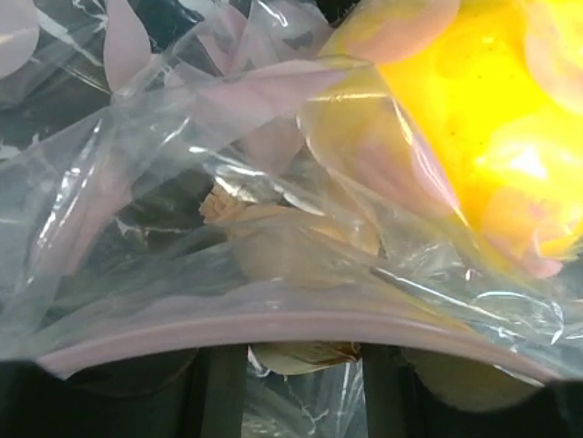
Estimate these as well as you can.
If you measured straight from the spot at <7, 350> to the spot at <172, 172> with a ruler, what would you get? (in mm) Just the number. 67
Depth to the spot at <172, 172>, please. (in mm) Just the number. 151
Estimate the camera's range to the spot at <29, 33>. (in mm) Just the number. 150
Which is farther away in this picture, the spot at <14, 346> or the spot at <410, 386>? spot at <14, 346>
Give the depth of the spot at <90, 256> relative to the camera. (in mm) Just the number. 156
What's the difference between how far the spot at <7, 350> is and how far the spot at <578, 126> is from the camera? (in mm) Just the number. 50
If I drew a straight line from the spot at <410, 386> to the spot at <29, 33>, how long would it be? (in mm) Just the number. 136
